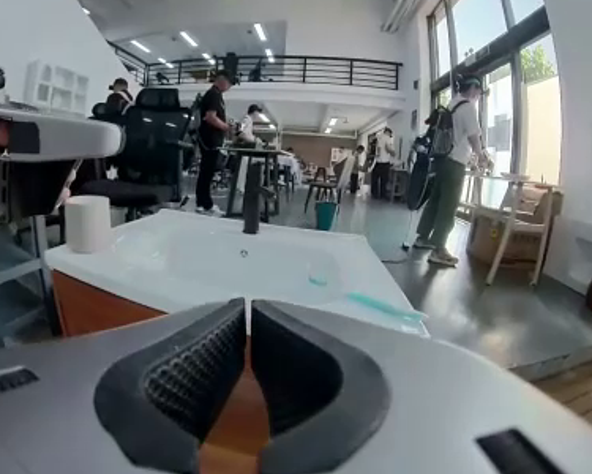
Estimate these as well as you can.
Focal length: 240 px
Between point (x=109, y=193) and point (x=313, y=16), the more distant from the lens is point (x=313, y=16).
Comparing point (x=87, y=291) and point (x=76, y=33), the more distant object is point (x=76, y=33).
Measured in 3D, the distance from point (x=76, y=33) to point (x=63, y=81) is 1.00 m.
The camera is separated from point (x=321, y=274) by 0.49 m.
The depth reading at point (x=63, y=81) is 2.12 m.
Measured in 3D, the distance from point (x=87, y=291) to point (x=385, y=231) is 3.21 m.
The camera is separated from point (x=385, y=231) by 3.14 m.
